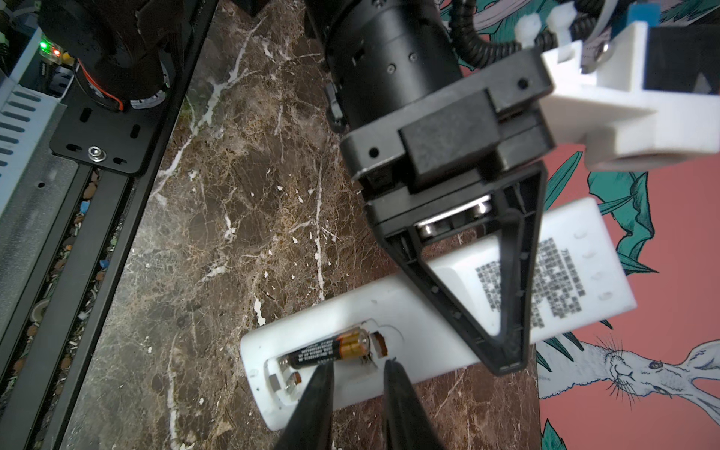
Query: Distance from the white remote control at <422, 330> to pixel <74, 185> (meters)? Answer in a sentence.
Result: I get 0.346m.
Query: What's the distance to the white remote control at <422, 330> from the camera position (meters)? Tell me briefly.
Result: Around 0.117m.
Query: Is pixel <399, 217> nearer the camera than pixel <74, 185>, or is it the reverse? Answer in a sentence.
Result: Pixel <399, 217> is in front.
Query: What's the camera's distance to pixel <474, 42> (meters)? Tell me briefly.
Result: Close to 0.112m.
Query: Estimate depth: pixel <222, 70>. Answer in meters. Tell me briefly.
Result: About 0.337m.
Query: Give me the range from the camera to pixel <325, 20>. Answer in meters. Tell me briefly.
Result: About 0.114m from the camera.
Query: Where along the depth axis is pixel <527, 330>, counting from the camera (meters)? Tell me briefly.
Result: Depth: 0.104m.
Query: Estimate how far from the lens pixel <384, 54> is. Answer in meters. Tell me briefly.
Result: Looks like 0.102m.
